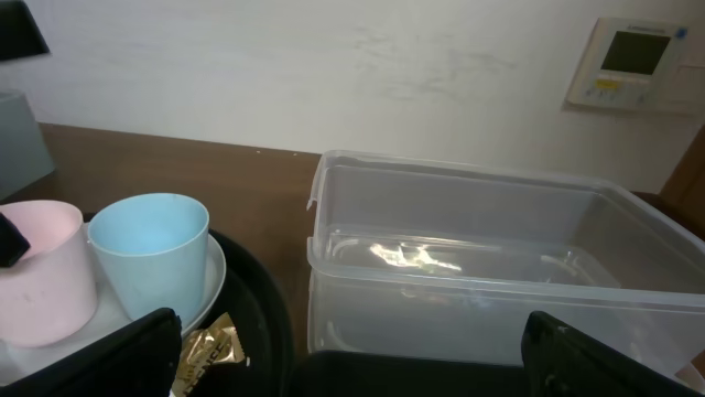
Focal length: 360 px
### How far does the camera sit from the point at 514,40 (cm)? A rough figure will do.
53 cm.

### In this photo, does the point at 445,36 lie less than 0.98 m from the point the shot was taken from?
yes

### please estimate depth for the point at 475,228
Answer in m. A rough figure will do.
Looks like 0.42 m.

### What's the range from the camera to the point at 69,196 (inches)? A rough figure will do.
It's roughly 17 in from the lens.

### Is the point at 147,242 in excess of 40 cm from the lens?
no

